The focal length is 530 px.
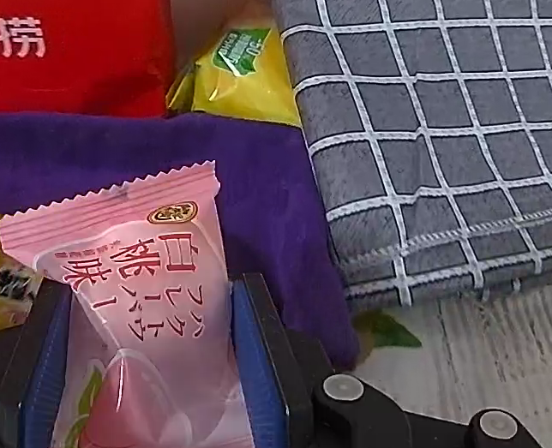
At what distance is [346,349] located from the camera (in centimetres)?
22.4

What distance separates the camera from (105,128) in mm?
296

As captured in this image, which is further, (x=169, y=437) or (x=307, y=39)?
(x=307, y=39)

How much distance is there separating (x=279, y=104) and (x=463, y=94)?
122 millimetres

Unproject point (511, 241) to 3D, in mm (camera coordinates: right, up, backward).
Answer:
(134, -13, -278)

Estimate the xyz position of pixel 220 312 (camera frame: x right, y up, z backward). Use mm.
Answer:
(-11, -18, -109)

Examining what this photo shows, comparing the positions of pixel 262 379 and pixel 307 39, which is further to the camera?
pixel 307 39

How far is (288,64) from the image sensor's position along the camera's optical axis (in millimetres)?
309

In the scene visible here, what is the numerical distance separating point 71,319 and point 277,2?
0.902 ft

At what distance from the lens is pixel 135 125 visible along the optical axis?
0.298 meters

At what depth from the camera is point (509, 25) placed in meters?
0.338

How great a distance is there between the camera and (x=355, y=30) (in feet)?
1.050

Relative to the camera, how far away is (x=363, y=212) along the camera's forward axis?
0.271m

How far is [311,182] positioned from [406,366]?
0.111 meters

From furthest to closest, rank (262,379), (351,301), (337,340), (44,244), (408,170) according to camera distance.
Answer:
(408,170) > (351,301) > (337,340) > (44,244) > (262,379)

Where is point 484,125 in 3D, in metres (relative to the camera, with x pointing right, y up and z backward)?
(0.136, 0.058, -0.317)

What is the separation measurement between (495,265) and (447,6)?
0.588 feet

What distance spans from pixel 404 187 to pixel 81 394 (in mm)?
221

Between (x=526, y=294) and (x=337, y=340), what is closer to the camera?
(x=337, y=340)

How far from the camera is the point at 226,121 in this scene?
30.6 centimetres

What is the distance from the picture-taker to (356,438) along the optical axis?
0.236 ft

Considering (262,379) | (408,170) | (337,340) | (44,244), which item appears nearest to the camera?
(262,379)
